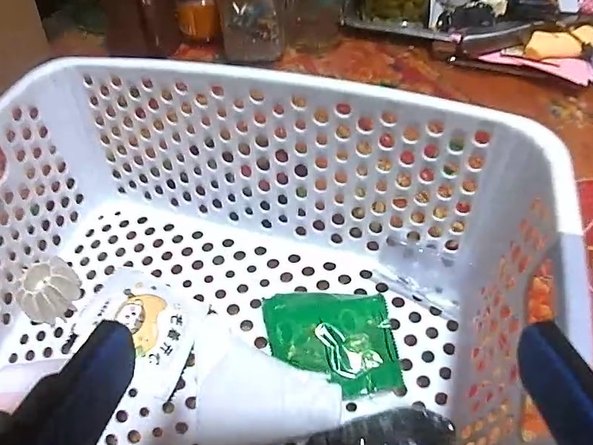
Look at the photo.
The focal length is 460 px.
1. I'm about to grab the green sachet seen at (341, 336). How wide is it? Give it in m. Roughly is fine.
Approximately 0.07 metres
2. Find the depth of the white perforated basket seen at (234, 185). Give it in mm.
Approximately 279 millimetres
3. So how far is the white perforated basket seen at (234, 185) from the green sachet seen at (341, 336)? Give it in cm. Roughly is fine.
Approximately 11 centimetres
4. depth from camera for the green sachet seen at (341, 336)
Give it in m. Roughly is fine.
Approximately 0.24 metres
